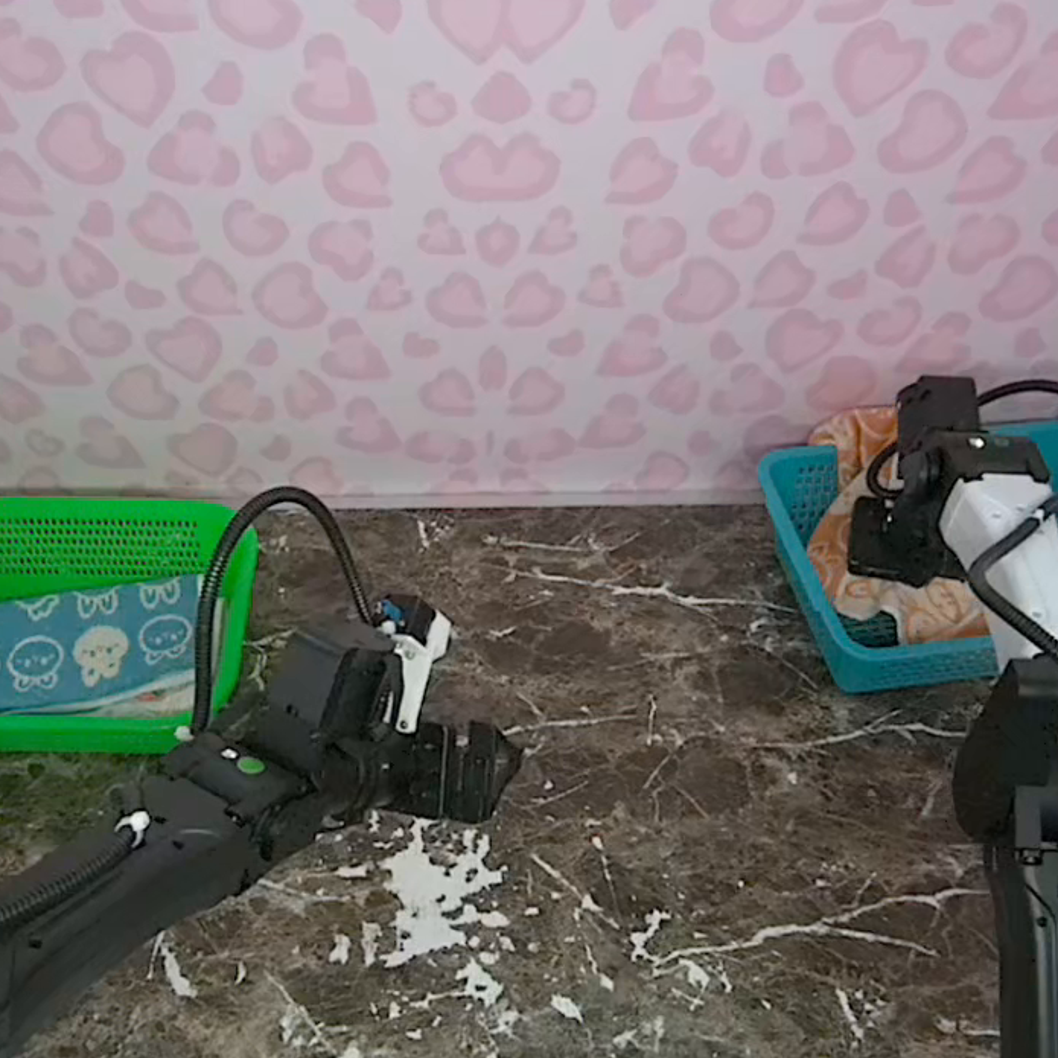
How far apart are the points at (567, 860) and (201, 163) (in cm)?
67.1
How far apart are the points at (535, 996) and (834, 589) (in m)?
0.496
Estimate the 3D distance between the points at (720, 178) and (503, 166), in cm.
19.1
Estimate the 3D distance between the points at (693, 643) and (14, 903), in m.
0.759
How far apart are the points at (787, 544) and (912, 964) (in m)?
0.376
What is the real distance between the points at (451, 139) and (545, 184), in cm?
9.3
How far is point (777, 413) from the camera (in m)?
1.182
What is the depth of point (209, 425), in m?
1.189
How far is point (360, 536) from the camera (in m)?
1.208
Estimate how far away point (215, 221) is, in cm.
101.9
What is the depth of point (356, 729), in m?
0.688
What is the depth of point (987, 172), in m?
0.983
